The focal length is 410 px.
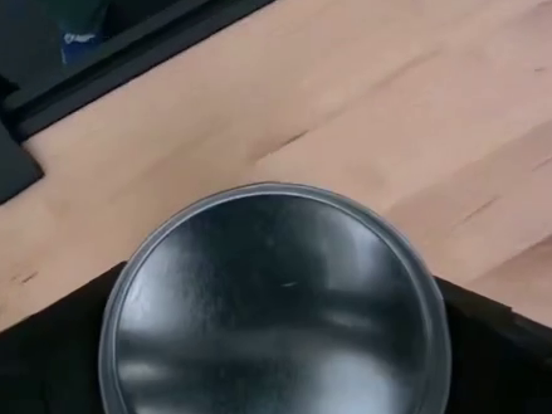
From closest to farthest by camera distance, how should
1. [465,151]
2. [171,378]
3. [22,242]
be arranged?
1. [171,378]
2. [22,242]
3. [465,151]

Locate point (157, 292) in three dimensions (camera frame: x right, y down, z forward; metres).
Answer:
(-0.022, 0.016, 0.074)

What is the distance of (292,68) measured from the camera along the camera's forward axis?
17.9cm

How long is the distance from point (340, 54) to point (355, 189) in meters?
0.058

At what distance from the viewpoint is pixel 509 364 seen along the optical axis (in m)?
0.069

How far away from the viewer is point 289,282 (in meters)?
0.077

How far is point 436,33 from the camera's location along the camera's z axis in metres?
0.186

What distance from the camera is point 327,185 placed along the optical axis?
0.182 m

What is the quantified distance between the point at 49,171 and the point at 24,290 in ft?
0.173

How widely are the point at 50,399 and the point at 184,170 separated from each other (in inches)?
4.88

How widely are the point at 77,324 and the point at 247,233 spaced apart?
34 mm

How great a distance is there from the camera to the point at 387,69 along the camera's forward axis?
184mm

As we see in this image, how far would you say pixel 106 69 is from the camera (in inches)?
6.60

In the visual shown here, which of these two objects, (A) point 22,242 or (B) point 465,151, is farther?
(B) point 465,151

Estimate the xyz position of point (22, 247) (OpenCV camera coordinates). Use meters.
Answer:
(-0.110, 0.018, 0.166)

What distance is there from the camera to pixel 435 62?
7.35 inches

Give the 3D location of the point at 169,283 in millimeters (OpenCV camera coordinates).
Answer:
(-20, 14, 74)

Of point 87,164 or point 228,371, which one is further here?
point 87,164

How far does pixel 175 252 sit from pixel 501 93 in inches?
6.84

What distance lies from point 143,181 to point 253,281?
4.40 inches

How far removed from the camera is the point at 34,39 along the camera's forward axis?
166mm

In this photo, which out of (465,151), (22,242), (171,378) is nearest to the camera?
(171,378)
